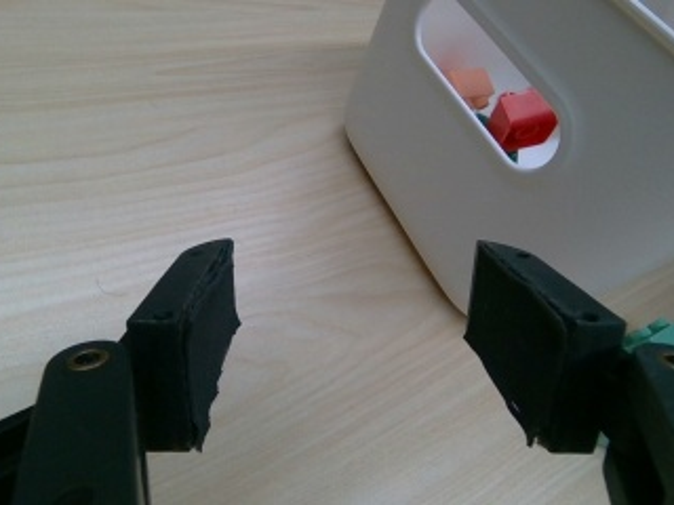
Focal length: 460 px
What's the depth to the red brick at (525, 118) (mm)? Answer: Looks like 260 mm.
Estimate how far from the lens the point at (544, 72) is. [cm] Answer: Approximately 15.5 cm.
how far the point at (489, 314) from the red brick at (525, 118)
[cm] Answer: Around 20.1 cm.
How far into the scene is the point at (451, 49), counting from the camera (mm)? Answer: The point at (451, 49) sits about 294 mm away.
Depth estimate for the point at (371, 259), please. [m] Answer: It's 0.242 m away.
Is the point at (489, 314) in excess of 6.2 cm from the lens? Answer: Yes
